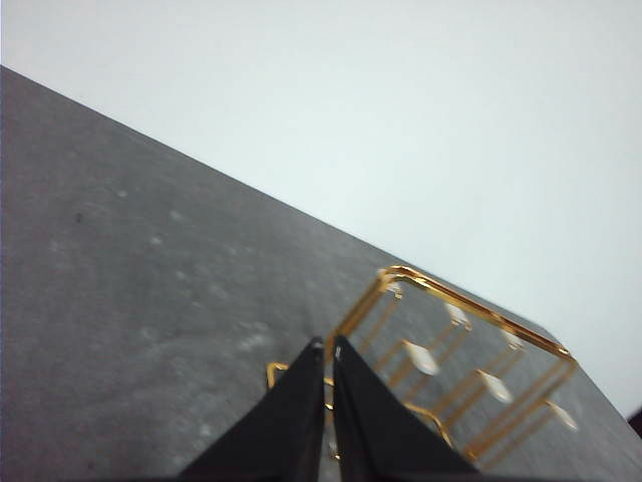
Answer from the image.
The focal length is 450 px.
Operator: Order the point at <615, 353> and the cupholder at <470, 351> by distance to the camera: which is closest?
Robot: the cupholder at <470, 351>
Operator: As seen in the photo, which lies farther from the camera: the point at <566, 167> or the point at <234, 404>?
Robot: the point at <566, 167>
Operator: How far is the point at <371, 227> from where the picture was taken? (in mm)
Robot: 876mm
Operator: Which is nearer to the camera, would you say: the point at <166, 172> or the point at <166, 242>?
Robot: the point at <166, 242>
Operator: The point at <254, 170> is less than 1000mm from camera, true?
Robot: yes
